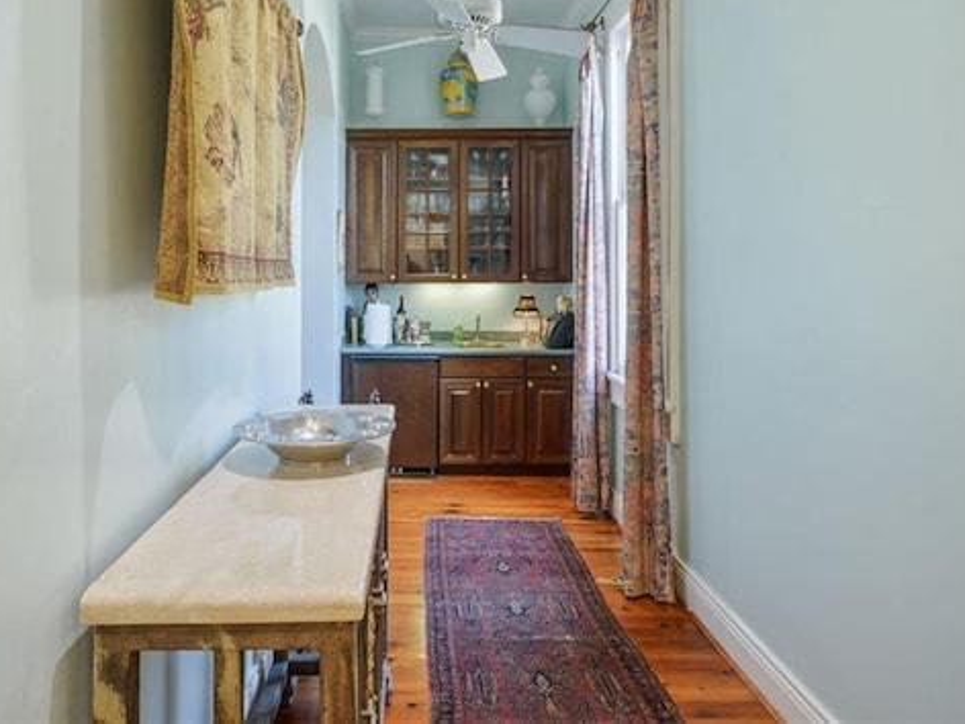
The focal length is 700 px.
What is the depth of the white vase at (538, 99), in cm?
489.8
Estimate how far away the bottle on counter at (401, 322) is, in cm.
505.7
